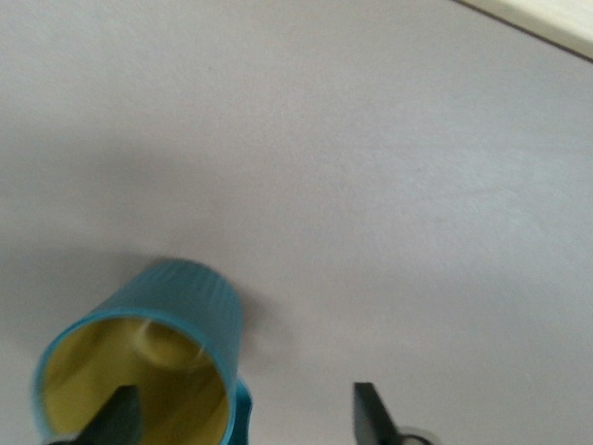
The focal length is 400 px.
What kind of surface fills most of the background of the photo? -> A plain, smooth, greyish surface
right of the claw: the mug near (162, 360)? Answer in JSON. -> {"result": false}
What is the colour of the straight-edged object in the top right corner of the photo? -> Pale cream
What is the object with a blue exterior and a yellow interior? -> It is a mug.
